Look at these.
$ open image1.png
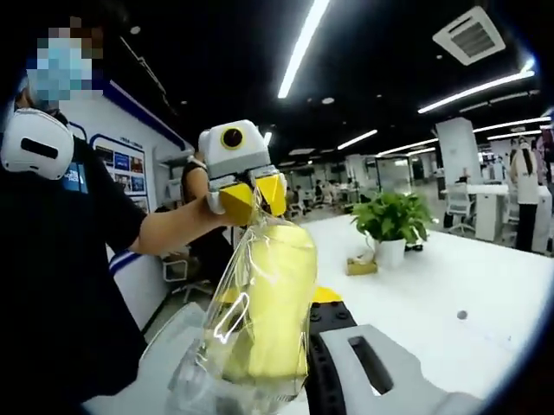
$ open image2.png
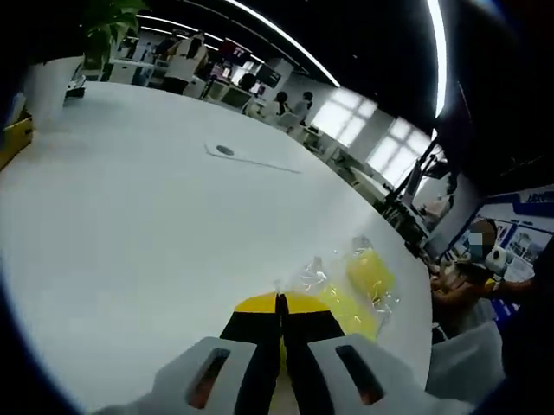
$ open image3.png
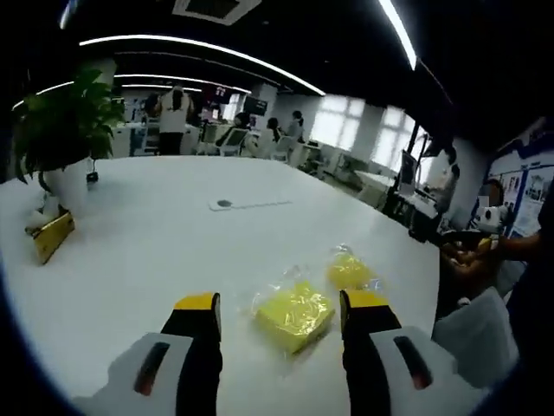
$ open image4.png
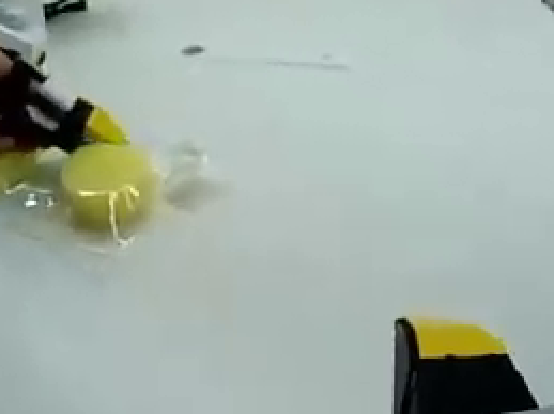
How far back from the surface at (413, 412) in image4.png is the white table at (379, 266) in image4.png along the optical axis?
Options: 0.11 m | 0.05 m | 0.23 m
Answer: 0.23 m
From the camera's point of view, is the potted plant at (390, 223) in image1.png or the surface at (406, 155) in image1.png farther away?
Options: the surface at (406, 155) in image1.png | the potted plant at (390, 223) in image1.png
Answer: the surface at (406, 155) in image1.png
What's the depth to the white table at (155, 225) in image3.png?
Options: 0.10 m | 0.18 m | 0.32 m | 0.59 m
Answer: 0.32 m
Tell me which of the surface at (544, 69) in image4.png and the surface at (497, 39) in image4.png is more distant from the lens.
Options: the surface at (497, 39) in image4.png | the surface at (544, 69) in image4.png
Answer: the surface at (497, 39) in image4.png
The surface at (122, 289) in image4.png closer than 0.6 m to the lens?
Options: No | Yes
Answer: Yes
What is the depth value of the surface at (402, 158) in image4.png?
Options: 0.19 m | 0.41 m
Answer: 0.41 m
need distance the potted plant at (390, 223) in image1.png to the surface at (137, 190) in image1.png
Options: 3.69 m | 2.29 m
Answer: 2.29 m
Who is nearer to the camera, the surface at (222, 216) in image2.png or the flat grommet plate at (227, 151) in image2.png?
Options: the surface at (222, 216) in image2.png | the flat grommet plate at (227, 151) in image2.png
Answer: the surface at (222, 216) in image2.png
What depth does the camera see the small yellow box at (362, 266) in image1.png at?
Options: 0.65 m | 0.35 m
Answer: 0.65 m
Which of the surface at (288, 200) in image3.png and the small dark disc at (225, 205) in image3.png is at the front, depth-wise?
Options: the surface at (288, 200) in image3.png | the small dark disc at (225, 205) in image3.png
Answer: the small dark disc at (225, 205) in image3.png
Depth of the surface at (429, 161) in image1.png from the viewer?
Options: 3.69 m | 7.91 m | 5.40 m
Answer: 3.69 m
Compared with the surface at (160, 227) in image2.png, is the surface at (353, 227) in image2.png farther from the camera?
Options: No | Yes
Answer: Yes
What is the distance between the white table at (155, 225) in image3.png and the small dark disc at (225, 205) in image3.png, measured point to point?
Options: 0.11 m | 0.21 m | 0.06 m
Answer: 0.21 m
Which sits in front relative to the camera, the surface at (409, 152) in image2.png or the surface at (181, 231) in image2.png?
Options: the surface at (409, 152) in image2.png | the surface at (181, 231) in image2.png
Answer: the surface at (181, 231) in image2.png
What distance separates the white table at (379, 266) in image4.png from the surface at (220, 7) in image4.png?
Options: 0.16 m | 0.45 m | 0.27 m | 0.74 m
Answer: 0.74 m
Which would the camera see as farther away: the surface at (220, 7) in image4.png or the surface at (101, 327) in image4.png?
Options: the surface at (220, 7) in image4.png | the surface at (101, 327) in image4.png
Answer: the surface at (220, 7) in image4.png
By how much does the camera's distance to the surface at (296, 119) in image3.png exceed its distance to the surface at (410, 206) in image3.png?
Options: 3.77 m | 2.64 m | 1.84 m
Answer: 2.64 m
